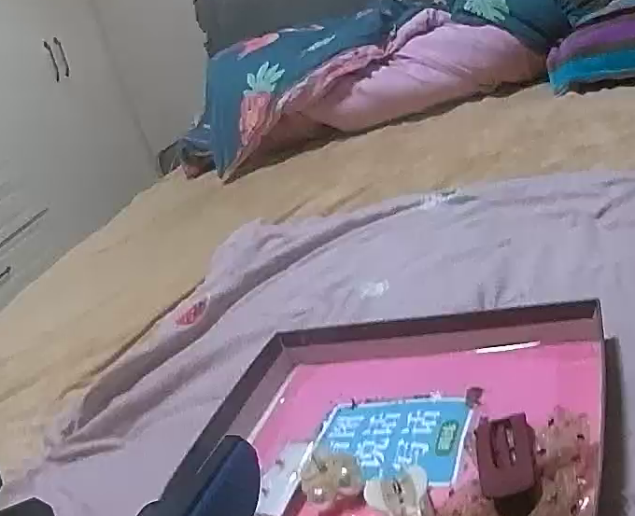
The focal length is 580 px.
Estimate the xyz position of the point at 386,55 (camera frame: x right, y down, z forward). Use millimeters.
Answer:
(157, -520, 1407)

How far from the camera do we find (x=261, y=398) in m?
0.516

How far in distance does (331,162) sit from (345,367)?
0.828 metres

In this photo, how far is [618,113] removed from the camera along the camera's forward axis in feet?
2.998

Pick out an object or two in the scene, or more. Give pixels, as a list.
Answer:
- tray [608, 426]

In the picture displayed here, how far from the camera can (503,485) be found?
28.5 centimetres

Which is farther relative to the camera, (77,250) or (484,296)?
(77,250)

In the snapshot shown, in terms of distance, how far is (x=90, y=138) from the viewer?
2.764m

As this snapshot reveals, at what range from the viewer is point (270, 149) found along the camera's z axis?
5.075ft

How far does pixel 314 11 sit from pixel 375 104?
1.010 meters

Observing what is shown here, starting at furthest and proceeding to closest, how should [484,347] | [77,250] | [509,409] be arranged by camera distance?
[77,250] > [484,347] > [509,409]

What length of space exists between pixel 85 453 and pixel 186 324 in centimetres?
20.6

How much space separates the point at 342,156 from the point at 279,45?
0.448m

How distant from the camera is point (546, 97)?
1.173 metres

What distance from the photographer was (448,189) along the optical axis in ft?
2.749

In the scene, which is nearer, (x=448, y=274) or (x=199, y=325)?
(x=448, y=274)

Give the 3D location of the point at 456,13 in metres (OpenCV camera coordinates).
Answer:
(0.323, -0.628, 1.340)

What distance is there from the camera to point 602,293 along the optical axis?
458mm
